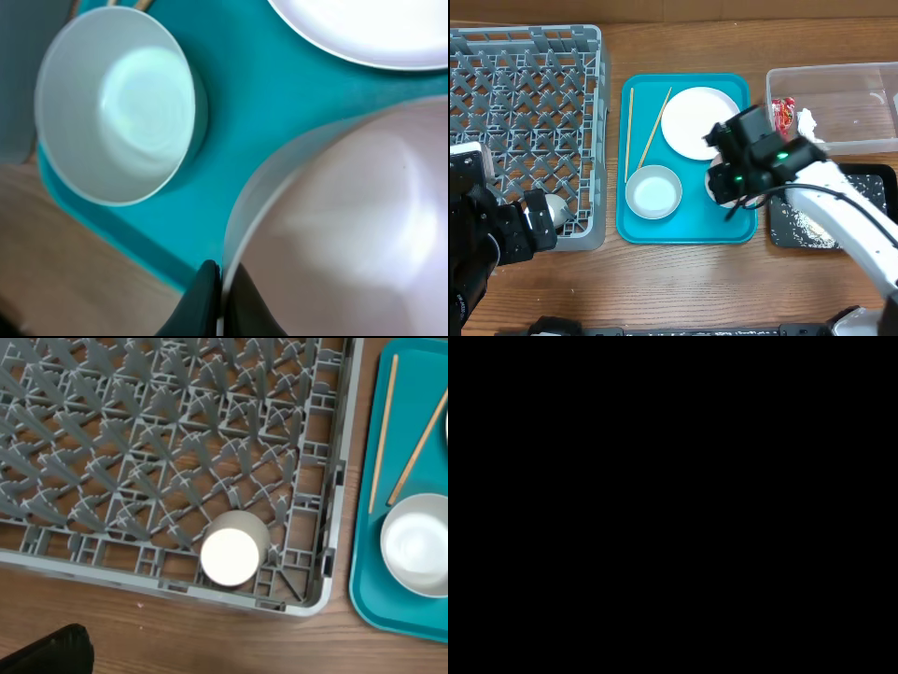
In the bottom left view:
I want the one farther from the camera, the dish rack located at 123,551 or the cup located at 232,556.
The dish rack.

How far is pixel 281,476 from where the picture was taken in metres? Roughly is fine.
0.50 metres.

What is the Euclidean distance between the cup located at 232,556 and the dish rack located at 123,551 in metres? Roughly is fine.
0.18 metres.

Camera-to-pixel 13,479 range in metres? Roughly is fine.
0.54 metres.

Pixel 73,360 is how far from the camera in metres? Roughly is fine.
0.56 metres.

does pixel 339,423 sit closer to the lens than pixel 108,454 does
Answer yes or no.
Yes.

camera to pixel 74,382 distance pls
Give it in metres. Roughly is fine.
0.51 metres.

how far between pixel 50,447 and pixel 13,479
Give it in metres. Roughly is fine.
0.06 metres.

